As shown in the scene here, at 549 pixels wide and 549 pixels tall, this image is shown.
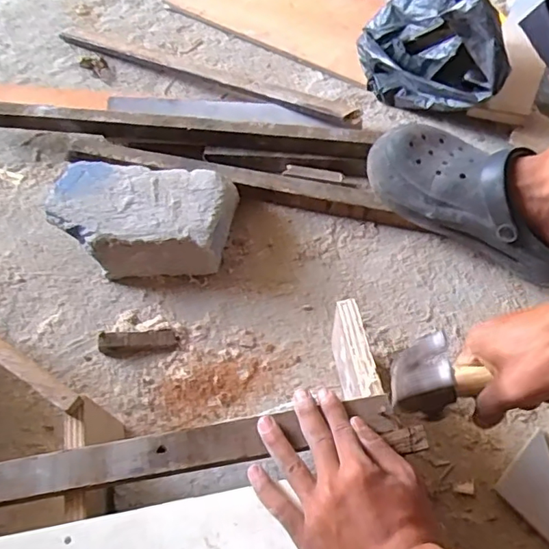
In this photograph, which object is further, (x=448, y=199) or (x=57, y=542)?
(x=448, y=199)

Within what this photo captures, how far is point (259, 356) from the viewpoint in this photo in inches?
24.38

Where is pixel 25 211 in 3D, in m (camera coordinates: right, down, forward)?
(-0.332, -0.085, 0.730)

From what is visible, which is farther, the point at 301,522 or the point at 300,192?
the point at 300,192

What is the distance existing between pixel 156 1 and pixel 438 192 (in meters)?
0.628

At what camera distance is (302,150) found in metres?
0.717

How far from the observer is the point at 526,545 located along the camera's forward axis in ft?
1.682

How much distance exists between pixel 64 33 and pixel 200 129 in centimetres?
35.9

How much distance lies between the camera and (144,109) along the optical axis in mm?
742

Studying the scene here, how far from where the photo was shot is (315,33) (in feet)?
2.835

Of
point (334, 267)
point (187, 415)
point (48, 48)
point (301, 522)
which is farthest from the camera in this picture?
point (48, 48)

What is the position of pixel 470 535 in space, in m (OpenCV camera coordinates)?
(0.188, 0.250, 0.523)

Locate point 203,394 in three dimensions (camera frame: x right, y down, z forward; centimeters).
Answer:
(-7.7, 13.1, 59.8)

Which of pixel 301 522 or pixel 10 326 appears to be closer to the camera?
pixel 301 522

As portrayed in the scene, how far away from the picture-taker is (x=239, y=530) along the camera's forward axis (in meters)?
0.416

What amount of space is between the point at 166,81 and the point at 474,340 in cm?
61.8

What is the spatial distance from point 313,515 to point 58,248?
1.572 feet

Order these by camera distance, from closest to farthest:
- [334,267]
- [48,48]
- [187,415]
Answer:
[187,415] → [334,267] → [48,48]

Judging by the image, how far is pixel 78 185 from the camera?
64.6cm

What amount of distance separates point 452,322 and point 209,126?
0.394 m

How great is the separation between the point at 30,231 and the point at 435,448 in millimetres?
556

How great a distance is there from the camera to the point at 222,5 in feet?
2.915

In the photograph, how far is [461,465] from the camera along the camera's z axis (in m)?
0.552
